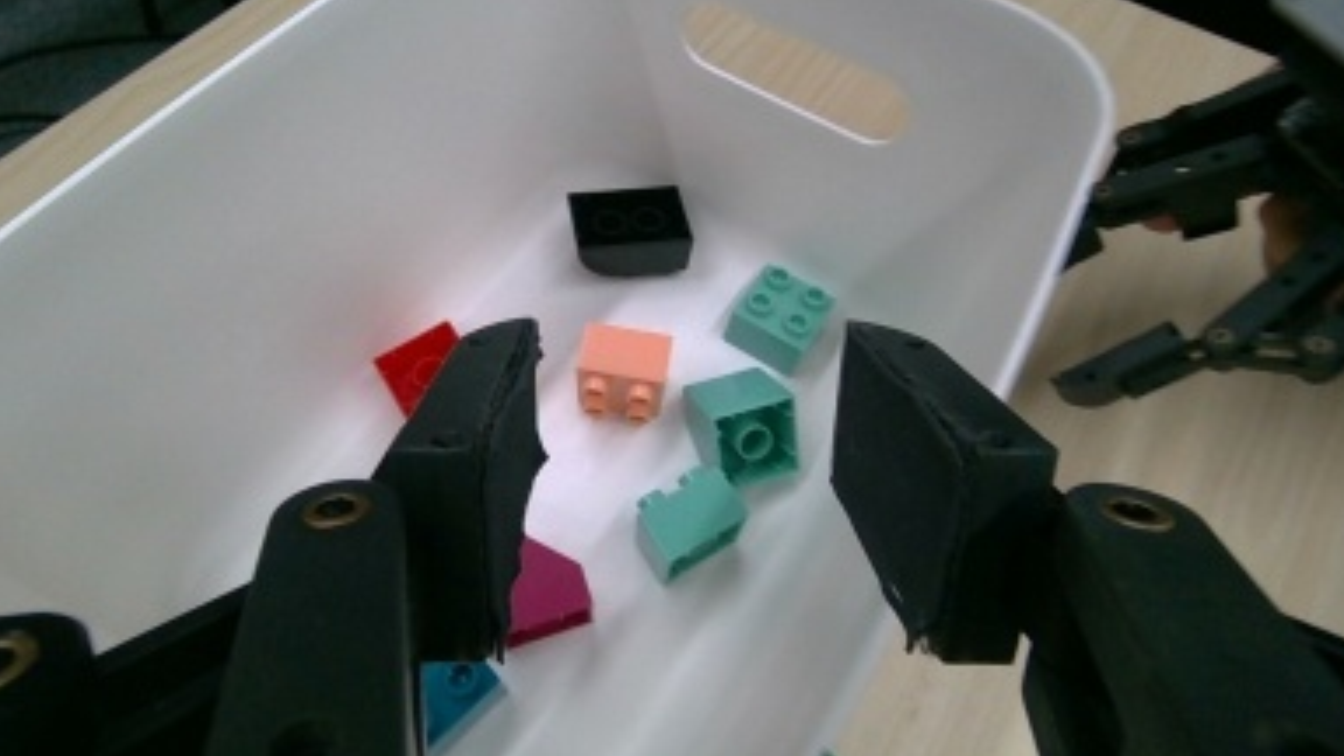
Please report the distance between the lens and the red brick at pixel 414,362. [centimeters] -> It's 27.9cm away.
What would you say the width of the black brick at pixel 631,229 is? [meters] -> 0.046m
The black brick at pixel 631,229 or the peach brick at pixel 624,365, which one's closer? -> The peach brick is closest.
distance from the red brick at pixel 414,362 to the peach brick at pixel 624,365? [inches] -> Somewhere around 3.1in.
